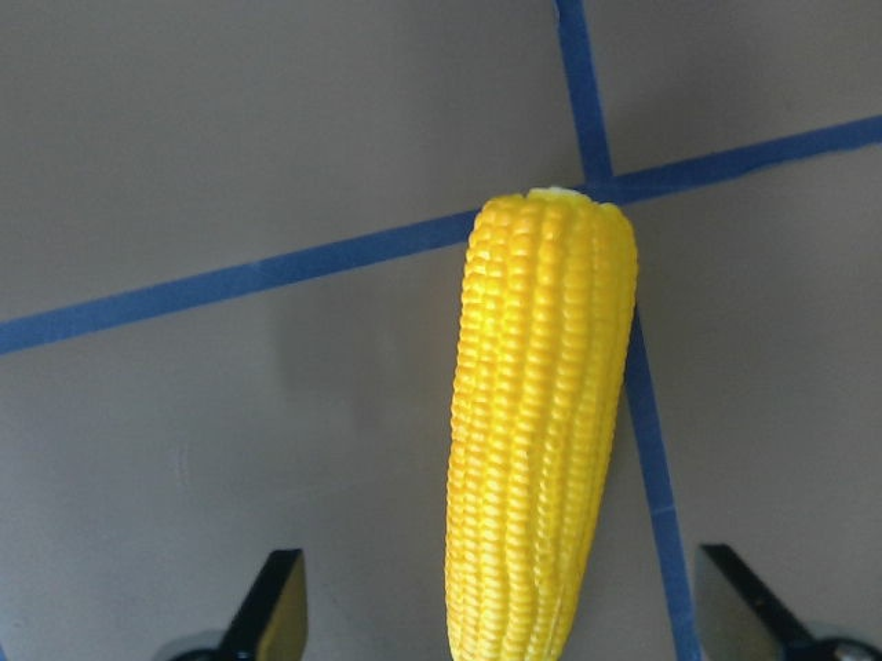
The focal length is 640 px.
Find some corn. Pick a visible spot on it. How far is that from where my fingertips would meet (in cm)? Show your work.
Where the fingertips would meet: pixel (493, 561), depth ≈ 16.0 cm
Corn: pixel (549, 281), depth ≈ 17.1 cm
Ahead = object depth - fingertip depth = 17.1 - 16.0 = 1.1 cm
Right of the fingertips ≈ 1.6 cm
Down from the fingertips ≈ -7.1 cm
Straight-line distance = √(ahead² + right² + down²) = √(1.1² + 1.6² + (-7.1)²) = 7.4 cm
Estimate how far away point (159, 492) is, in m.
0.21
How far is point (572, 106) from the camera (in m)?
0.21
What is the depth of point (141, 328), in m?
0.20
